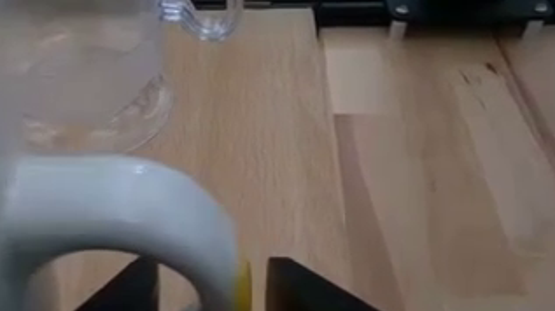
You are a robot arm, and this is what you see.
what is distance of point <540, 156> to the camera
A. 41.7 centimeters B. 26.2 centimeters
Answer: A. 41.7 centimeters
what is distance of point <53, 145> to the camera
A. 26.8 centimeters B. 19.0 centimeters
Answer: B. 19.0 centimeters
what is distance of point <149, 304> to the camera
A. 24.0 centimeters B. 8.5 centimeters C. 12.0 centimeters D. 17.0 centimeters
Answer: B. 8.5 centimeters
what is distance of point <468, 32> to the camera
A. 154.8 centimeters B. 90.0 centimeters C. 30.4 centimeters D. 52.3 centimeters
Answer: D. 52.3 centimeters
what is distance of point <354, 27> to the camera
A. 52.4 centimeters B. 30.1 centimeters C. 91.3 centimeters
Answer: A. 52.4 centimeters
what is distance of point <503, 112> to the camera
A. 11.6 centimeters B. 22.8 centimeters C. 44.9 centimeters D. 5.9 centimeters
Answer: C. 44.9 centimeters
